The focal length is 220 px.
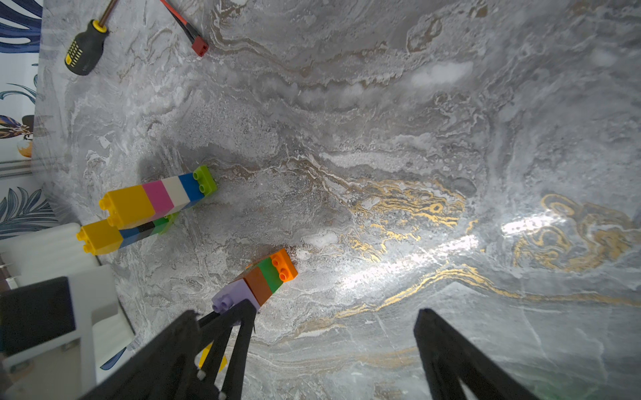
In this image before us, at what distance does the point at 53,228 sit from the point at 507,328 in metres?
0.823

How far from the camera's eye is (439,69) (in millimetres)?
144

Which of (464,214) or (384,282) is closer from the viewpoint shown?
(464,214)

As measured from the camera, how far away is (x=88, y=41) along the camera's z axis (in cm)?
29.9

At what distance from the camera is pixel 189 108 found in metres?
0.265

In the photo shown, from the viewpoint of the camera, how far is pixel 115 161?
38.5 cm

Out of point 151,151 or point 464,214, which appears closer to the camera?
point 464,214

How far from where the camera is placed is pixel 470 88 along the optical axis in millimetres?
139

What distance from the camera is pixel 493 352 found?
0.171m

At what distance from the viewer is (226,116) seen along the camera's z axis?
24.0cm

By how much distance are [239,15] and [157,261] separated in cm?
39.1

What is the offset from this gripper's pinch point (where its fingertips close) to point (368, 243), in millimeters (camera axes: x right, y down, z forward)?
(50, -11, 103)

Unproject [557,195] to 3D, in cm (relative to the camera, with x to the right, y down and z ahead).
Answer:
(14.6, 0.0, 13.3)

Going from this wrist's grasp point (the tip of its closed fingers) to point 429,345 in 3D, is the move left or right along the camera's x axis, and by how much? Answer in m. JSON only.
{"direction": "right", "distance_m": 0.046}

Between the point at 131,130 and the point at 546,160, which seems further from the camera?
the point at 131,130

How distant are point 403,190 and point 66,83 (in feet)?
1.944

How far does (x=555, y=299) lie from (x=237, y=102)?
0.951 ft

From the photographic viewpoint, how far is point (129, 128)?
0.339 m

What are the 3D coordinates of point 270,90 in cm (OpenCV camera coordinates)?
(-3.6, -9.0, 20.7)

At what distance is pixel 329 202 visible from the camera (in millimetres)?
207

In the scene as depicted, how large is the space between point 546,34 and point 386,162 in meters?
0.103

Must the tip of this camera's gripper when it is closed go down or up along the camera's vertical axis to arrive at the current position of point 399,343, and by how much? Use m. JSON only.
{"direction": "down", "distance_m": 0.077}

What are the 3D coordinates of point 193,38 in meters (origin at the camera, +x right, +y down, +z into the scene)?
(-0.120, -0.151, 0.230)

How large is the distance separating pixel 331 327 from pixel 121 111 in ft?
1.342

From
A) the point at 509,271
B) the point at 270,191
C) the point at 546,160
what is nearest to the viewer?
the point at 546,160

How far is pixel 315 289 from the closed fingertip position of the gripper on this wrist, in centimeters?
15.3

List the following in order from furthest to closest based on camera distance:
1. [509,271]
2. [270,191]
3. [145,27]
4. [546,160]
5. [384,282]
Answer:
[145,27]
[270,191]
[384,282]
[509,271]
[546,160]
